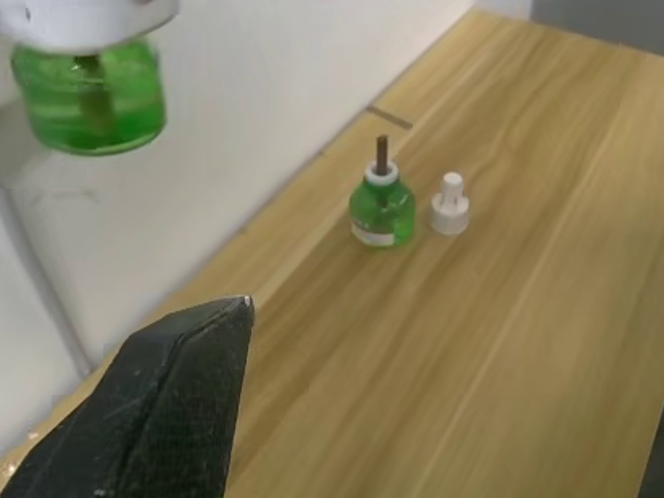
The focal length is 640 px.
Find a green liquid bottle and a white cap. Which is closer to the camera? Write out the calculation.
Green liquid bottle: at (87, 97), depth ≈ 18.2 cm
White cap: at (448, 202), depth ≈ 42.3 cm
Depths: 18.2 < 42.3
Closer to the camera: green liquid bottle
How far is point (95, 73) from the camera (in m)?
0.178
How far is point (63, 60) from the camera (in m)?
0.171
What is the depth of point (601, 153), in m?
0.504
